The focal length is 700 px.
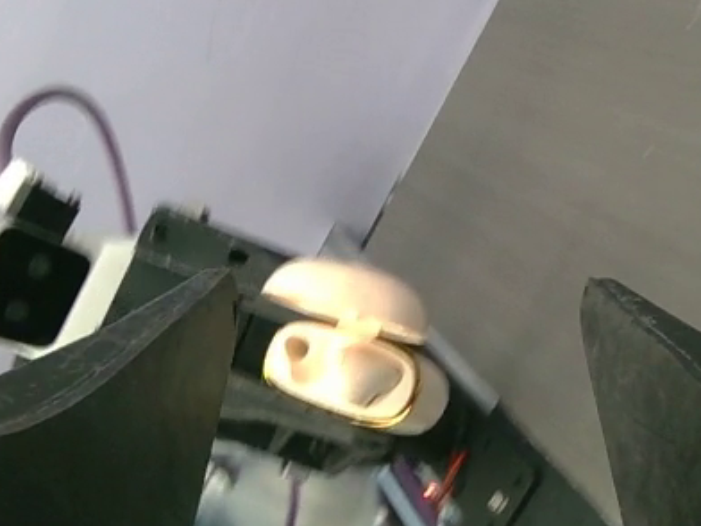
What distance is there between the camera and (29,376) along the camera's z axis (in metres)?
0.094

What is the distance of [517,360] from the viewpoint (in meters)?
0.526

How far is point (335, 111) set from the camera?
74.7 centimetres

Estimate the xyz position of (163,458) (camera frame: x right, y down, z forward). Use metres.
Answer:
(-0.028, 0.029, 0.112)

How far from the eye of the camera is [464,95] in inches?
26.62

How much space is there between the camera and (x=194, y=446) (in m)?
0.126

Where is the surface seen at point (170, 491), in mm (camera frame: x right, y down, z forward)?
(-28, 36, 116)

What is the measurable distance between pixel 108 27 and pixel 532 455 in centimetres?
50.5

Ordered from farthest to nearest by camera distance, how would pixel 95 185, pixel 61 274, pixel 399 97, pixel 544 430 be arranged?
pixel 399 97, pixel 95 185, pixel 544 430, pixel 61 274

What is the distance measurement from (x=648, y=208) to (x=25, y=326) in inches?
15.00

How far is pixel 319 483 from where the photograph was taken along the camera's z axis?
0.692m

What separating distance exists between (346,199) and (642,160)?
0.388 metres

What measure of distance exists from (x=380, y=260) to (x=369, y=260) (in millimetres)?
22

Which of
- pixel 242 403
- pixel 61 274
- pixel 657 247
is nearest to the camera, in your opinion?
pixel 242 403

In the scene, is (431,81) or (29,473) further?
(431,81)

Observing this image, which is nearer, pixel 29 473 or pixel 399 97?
pixel 29 473

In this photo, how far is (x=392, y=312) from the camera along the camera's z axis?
18.9 cm

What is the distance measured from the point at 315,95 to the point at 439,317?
0.276m

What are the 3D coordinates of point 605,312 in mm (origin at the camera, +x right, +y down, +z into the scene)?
(47, 9, 126)

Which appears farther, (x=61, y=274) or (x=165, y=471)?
(x=61, y=274)

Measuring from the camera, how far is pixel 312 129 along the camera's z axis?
0.747 meters

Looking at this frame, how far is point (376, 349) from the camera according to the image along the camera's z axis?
18.8cm

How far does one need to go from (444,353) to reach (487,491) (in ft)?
0.411
